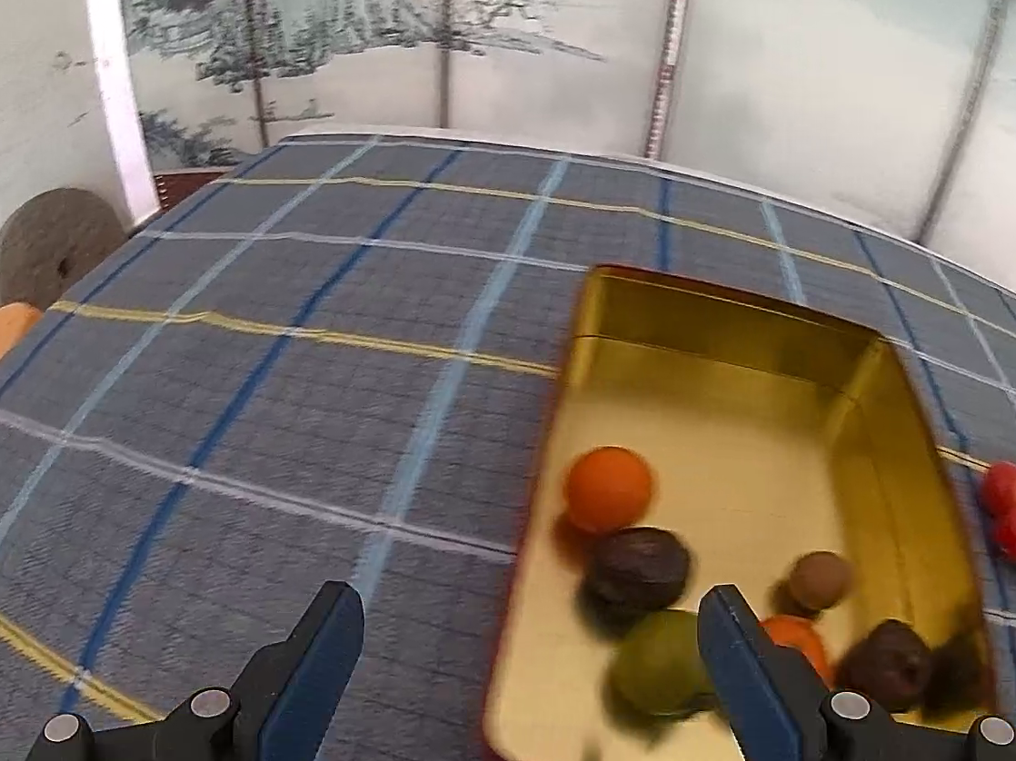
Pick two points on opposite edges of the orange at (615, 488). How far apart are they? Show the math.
True size ≈ 3.5 cm
Endpoints: (565, 494), (653, 484)
Apparent size = √((653 − 565)² + (494 − 484)²) = 89 px
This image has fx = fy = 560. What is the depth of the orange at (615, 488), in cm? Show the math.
Depth = focal length × true size ÷ apparent size = 560 × 3.5 ÷ 89 = 22.0 cm
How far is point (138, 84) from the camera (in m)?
1.020
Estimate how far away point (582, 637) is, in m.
0.191
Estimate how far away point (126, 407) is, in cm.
24.9
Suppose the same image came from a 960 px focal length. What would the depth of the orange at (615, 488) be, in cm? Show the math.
Depth = focal length × true size ÷ apparent size = 960 × 3.5 ÷ 89 = 37.8 cm
